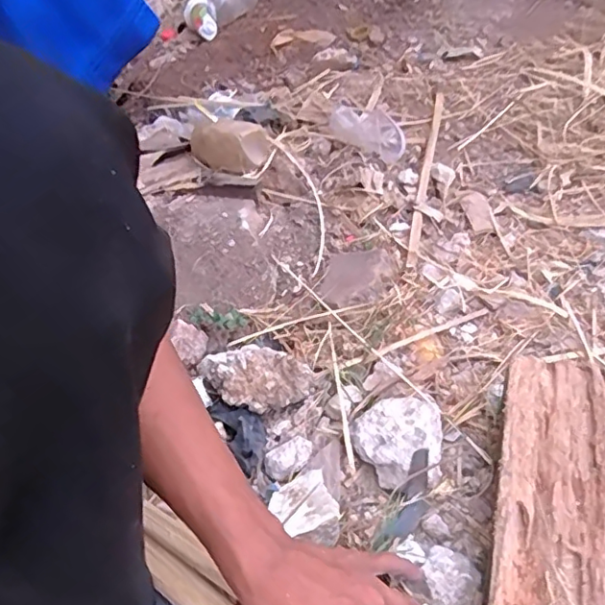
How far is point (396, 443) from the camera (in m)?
0.492
